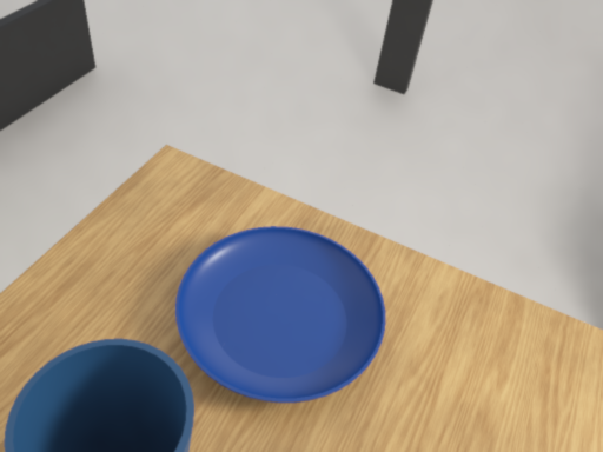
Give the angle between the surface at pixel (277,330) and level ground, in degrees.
0°.
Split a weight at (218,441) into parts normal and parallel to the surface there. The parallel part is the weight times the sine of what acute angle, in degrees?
0°.
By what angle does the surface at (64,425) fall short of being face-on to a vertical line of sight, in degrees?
84°.
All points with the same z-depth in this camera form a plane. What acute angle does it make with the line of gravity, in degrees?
47°.
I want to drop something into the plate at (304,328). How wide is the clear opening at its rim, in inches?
5 in.
